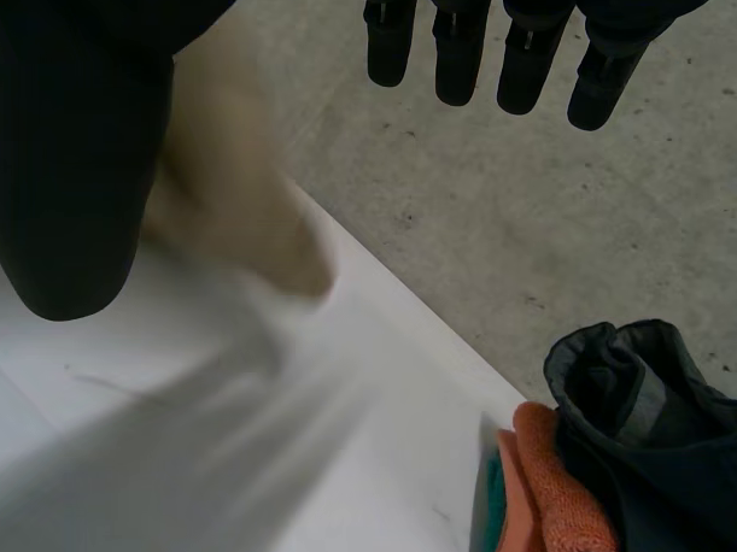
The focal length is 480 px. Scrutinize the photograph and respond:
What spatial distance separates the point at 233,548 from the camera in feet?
0.644

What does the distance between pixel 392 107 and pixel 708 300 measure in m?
0.482

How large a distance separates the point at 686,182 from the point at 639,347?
0.347 metres

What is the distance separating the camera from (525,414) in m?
0.398

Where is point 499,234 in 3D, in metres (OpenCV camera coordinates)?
(0.180, -0.057, 0.652)

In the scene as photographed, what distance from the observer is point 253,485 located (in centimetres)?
22.8

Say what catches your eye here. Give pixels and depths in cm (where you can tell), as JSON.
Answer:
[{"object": "dark blue garment", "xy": [662, 433], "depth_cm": 26.5}, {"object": "beige cloth", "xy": [241, 209]}]

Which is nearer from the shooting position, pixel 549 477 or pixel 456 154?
pixel 549 477

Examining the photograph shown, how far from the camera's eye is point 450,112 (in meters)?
0.646

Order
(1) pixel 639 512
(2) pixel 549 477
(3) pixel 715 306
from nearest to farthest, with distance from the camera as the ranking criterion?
(1) pixel 639 512 < (2) pixel 549 477 < (3) pixel 715 306

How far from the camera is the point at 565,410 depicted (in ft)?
1.070

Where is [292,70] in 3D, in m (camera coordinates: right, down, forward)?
(-0.113, -0.305, 0.701)

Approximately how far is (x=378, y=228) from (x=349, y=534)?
499 mm

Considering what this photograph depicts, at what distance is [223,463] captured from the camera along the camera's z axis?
0.741 feet

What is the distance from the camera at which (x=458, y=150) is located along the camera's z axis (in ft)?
2.135

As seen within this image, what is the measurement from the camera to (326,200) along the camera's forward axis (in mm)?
716

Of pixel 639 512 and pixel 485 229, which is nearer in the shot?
pixel 639 512

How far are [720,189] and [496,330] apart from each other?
0.324 meters
